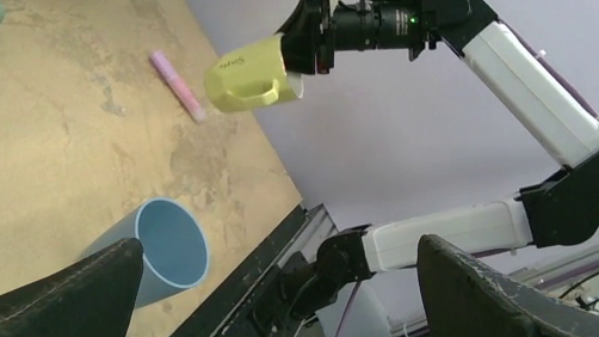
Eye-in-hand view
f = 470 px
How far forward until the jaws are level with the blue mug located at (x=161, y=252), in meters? 0.142 meters.
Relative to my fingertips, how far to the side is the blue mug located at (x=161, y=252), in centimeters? Something like 11.8 centimeters to the left.
